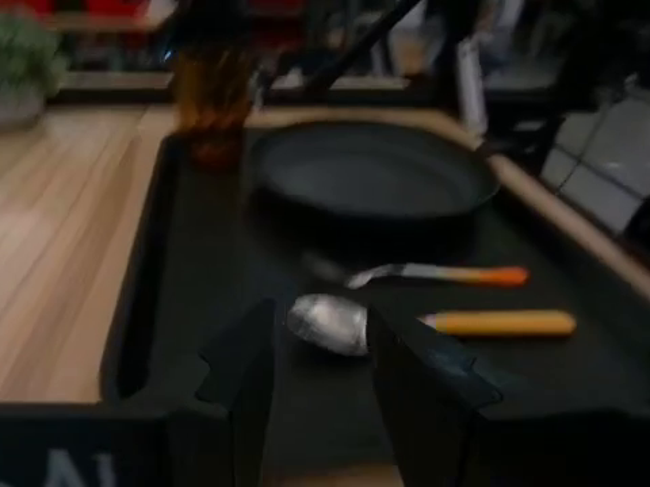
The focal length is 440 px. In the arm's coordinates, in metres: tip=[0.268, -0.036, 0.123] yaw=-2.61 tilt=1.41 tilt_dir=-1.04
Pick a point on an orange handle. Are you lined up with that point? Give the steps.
Orange handle: pixel (538, 322)
Going straight down, the gripper lands: below the image
Offset right in the image ≈ 0.161 m
Offset up in the image ≈ 0.143 m
Image right, in the arm's axes = (cos(yaw), sin(yaw)) = (cos(-2.61), sin(-2.61)) = (-0.862, -0.507)
Image up, in the arm's axes = (-sin(yaw), cos(yaw)) = (0.507, -0.862)
Move = offset right · image right + offset up · image up = 0.161 · (-0.862, -0.507) + 0.143 · (0.507, -0.862) = (-0.066, -0.205) m
New position = tip + move = (0.268, -0.036) + (-0.066, -0.205) = (0.202, -0.241) m
Length of the move = √((-0.066)² + (-0.205)²) = 0.215 m
Lined up (within 0.02 m)? 0.215 ≥ 0.02, so no
